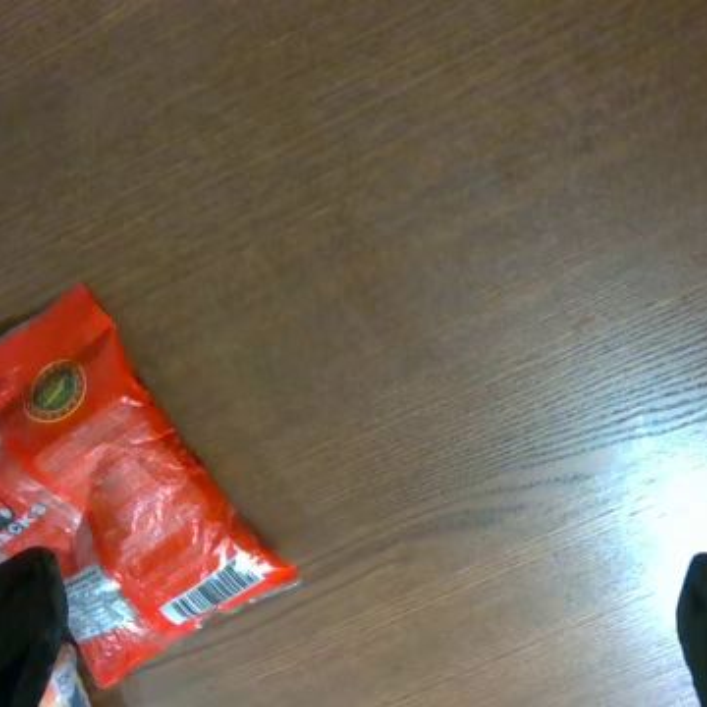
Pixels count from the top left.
Input: Left of the end effector or right of it, where's the barcode at column 238, row 578?
Output: left
Input: Give the distance from the end effector fingertips to the red bag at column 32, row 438.
Output: about 8.7 inches
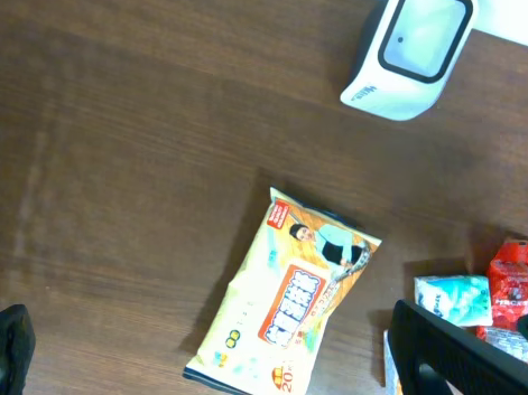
Input: Left of the end effector or right of it, where's the yellow bag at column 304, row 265?
Output: right
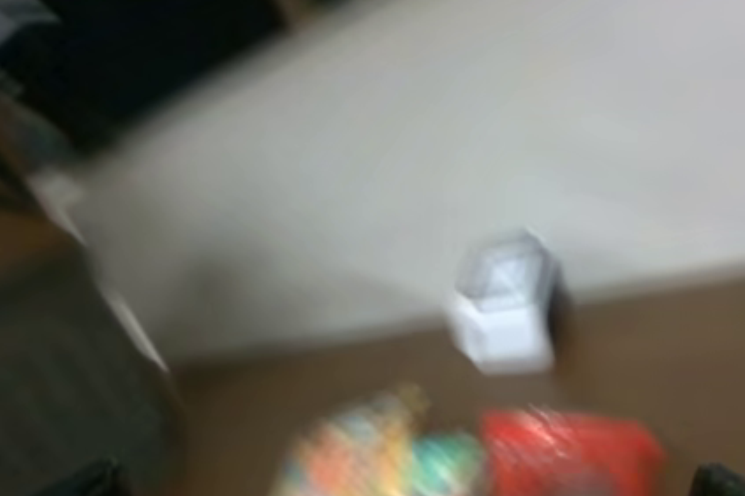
Input: Left of the end effector or right of it, where's the red bag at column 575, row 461?
Output: right
